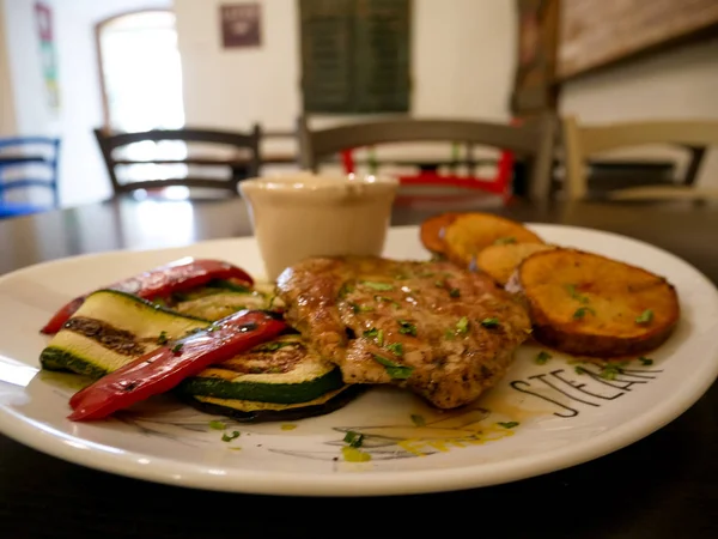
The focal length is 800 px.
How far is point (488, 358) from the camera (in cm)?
32.2
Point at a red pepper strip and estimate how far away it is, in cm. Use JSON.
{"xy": [174, 363], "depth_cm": 30.5}
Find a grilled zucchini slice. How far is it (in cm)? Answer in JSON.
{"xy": [113, 333], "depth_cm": 33.9}
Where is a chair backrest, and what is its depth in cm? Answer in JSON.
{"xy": [439, 129], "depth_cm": 108.8}
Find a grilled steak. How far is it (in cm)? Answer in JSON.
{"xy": [407, 323], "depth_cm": 33.0}
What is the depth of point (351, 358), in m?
0.31
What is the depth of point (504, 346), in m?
0.33
